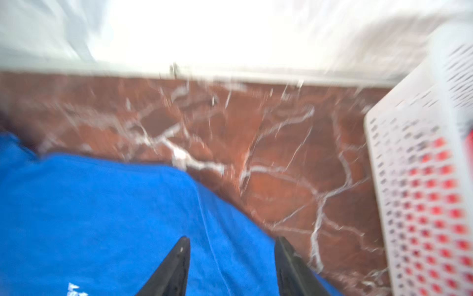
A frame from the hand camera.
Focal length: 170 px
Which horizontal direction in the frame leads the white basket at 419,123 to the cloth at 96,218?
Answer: left
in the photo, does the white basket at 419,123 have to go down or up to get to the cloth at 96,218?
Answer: down
